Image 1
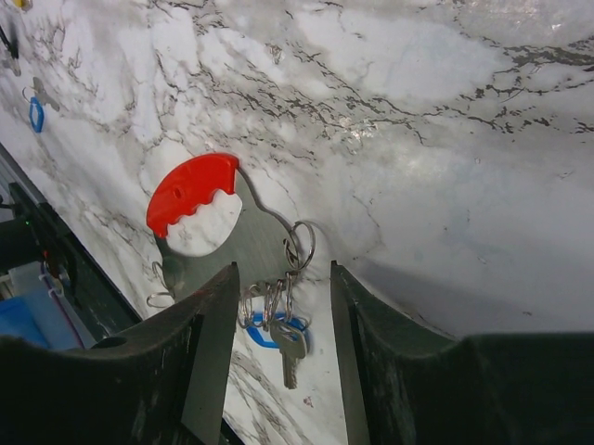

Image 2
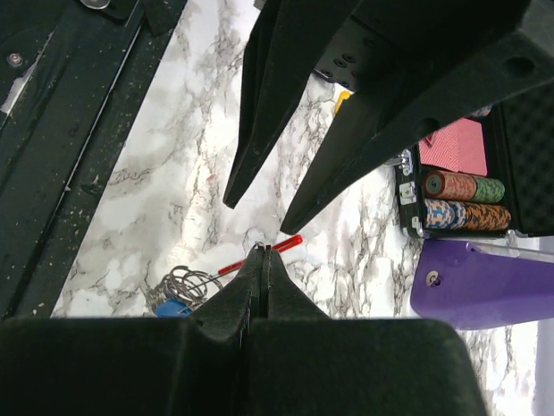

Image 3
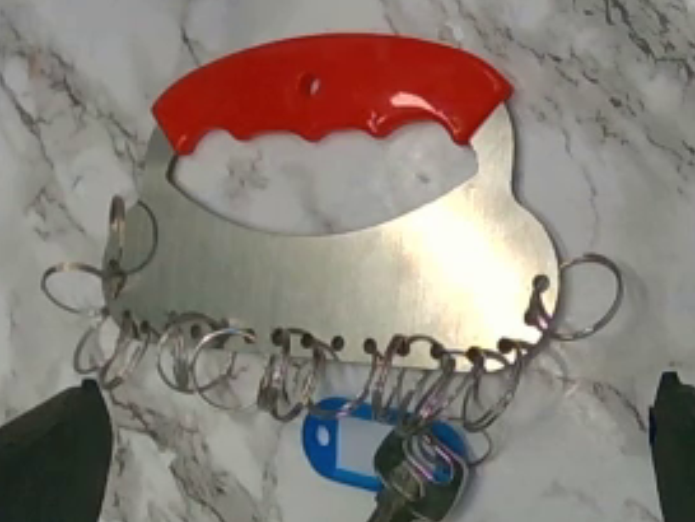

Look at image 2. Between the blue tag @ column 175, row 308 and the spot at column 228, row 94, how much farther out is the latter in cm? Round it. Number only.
7

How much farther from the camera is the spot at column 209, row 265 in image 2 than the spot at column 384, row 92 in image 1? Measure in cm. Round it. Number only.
23

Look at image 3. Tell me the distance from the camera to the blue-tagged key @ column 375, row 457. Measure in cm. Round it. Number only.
26

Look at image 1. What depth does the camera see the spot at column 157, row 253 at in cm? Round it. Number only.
28

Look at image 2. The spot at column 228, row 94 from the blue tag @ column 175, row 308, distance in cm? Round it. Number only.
24

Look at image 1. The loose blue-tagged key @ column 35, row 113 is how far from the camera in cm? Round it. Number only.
37

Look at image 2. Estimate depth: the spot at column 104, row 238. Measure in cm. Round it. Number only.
32

